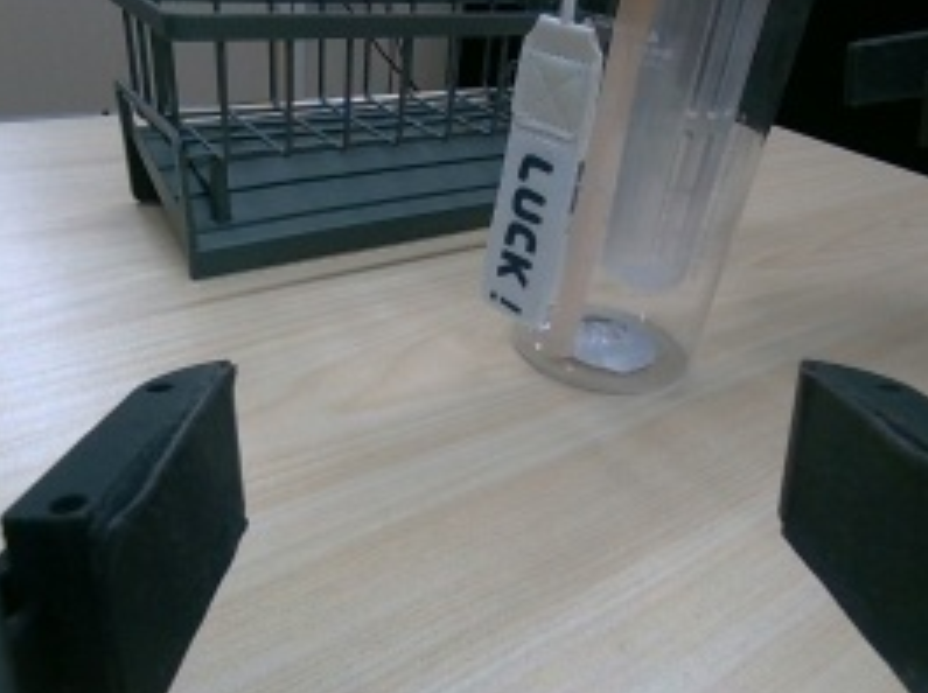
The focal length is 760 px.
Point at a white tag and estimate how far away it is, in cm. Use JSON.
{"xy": [558, 85], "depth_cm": 23.0}
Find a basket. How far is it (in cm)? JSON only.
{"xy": [323, 148], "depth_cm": 39.6}
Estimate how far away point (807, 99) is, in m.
0.891
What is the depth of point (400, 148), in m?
0.412
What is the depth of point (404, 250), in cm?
36.7
